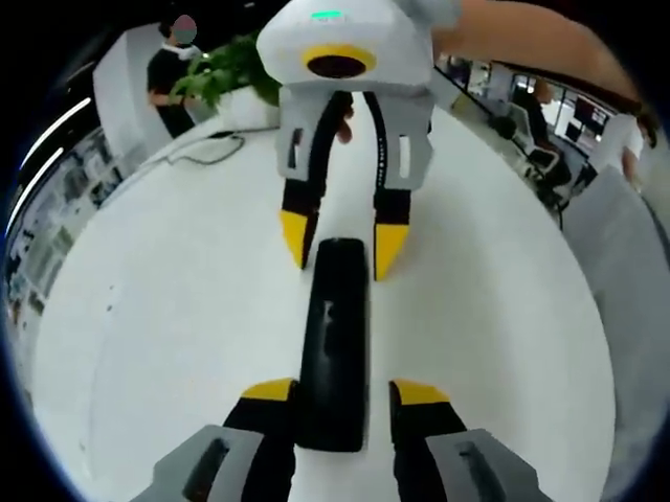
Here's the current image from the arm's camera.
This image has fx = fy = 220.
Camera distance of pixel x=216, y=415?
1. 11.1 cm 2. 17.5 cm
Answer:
1
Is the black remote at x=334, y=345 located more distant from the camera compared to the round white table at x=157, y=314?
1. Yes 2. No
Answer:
2
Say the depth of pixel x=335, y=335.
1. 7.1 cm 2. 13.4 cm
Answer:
2
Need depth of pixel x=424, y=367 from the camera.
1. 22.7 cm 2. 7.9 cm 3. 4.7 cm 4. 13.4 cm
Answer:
4
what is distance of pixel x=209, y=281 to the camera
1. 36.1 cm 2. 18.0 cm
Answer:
2
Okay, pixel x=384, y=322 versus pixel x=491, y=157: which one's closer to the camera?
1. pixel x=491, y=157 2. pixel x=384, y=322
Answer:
2
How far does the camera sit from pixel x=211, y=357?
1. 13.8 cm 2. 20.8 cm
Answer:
1
